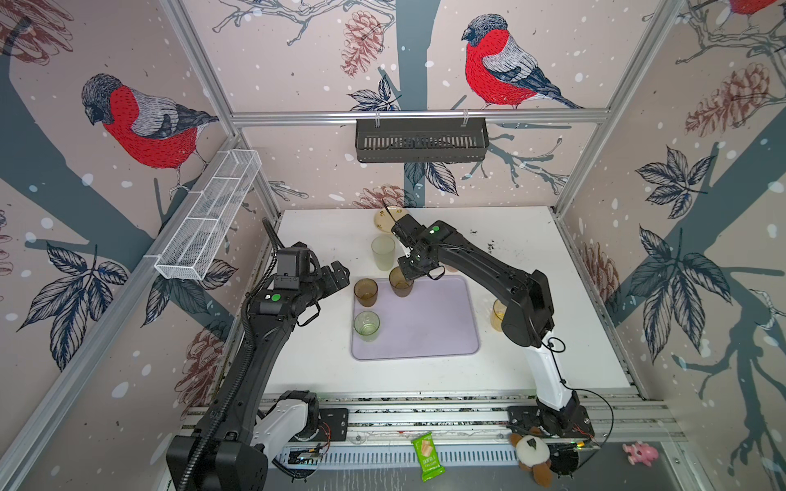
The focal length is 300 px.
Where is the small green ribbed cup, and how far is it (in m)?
(366, 323), 0.907 m
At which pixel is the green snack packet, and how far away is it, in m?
(425, 447), 0.701 m
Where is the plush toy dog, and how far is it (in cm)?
(533, 453), 68.0 cm
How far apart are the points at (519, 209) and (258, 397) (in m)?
1.12
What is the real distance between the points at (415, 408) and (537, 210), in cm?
88.7
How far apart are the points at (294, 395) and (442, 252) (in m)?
0.46
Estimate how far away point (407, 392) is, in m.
0.81
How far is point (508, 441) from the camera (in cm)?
72.9
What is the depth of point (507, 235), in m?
1.15
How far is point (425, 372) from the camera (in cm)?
83.7
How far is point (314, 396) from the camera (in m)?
0.68
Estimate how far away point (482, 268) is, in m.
0.58
